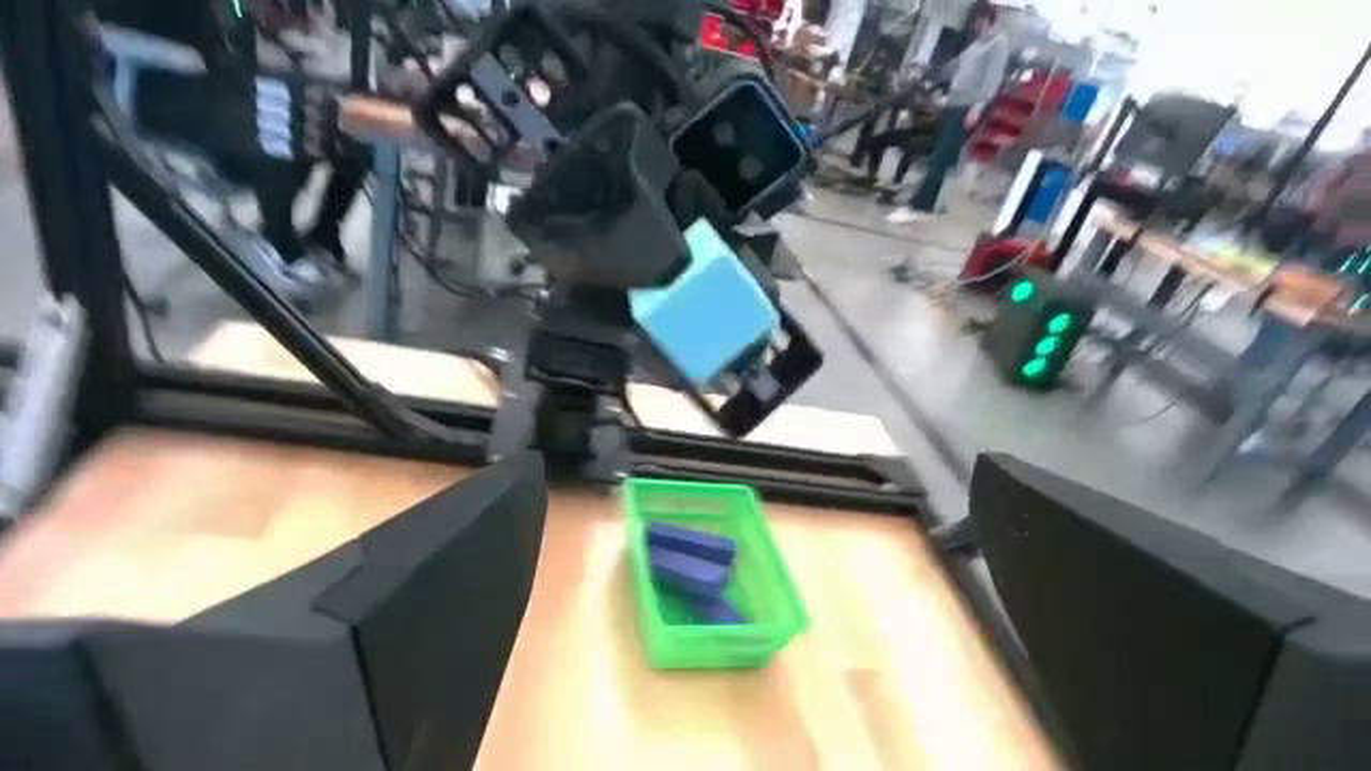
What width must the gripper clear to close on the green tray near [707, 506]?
11.6 cm

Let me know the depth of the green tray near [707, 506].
57.5 cm

